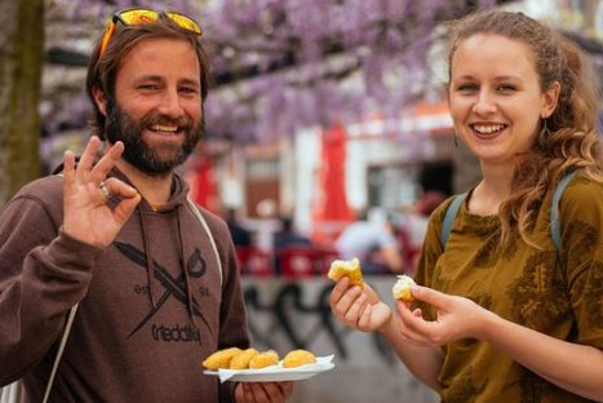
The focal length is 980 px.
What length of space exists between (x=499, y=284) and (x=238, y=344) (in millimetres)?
992

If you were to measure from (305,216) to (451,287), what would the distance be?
1170 inches

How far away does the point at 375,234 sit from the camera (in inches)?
472

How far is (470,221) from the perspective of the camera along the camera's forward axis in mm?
2646

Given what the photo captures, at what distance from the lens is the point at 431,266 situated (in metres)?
2.84

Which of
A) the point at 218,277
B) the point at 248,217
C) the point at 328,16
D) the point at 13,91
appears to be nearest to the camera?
the point at 218,277

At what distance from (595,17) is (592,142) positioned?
18663 mm

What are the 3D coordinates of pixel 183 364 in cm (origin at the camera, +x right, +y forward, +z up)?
(-33, 275, -46)

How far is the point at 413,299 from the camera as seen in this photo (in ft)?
8.10

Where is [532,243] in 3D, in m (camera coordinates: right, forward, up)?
(0.56, 2.38, -0.10)

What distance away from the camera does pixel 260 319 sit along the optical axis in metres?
10.1

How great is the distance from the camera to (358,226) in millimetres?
12307

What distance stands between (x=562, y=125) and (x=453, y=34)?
0.40m

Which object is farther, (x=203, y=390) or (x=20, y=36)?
(x=20, y=36)

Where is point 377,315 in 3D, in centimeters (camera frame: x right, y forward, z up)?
(20, 257, -30)

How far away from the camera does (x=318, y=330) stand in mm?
9716

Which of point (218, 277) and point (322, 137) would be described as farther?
point (322, 137)

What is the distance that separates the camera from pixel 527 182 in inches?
99.6

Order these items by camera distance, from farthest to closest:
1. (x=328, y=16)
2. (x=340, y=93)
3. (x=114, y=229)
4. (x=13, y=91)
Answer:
(x=340, y=93), (x=328, y=16), (x=13, y=91), (x=114, y=229)

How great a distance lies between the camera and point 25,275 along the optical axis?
2.39m

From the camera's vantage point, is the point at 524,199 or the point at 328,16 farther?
the point at 328,16

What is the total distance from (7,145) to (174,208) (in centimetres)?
278

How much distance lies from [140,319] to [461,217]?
93 centimetres
